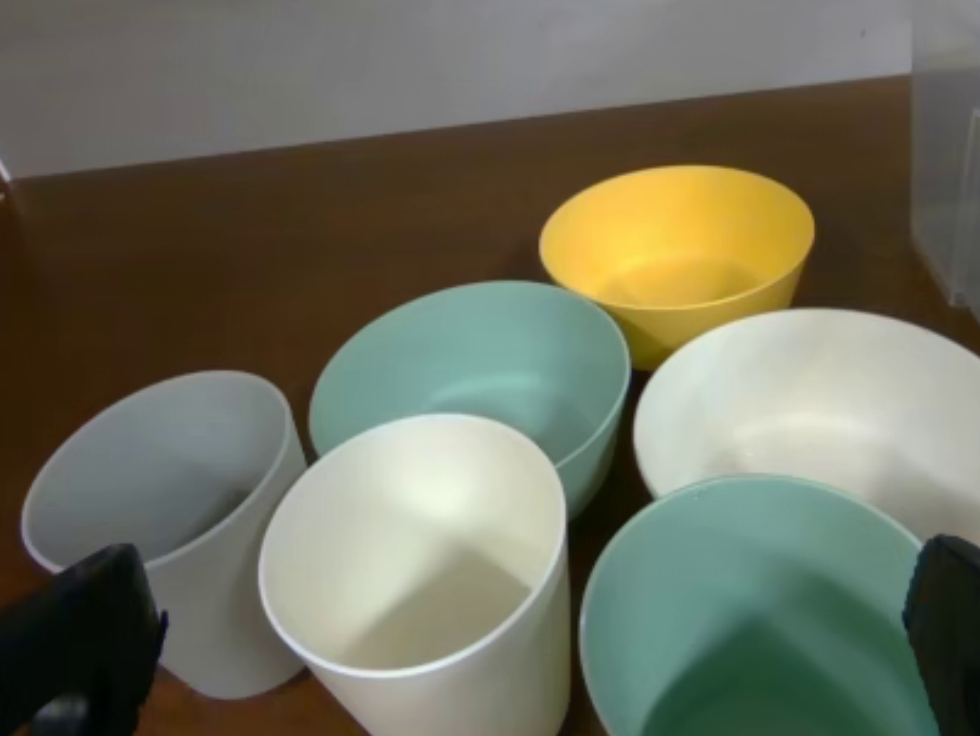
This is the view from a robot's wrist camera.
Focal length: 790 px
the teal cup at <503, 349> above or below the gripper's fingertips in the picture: Above.
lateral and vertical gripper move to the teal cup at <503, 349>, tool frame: Left: 1.7 cm / down: 9.8 cm.
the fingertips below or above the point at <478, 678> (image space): Above.
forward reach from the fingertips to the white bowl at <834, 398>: 17.9 cm.
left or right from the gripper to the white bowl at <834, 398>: Right.
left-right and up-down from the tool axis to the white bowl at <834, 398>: Right: 11.0 cm / down: 8.9 cm.
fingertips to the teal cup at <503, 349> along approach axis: 23.1 cm.
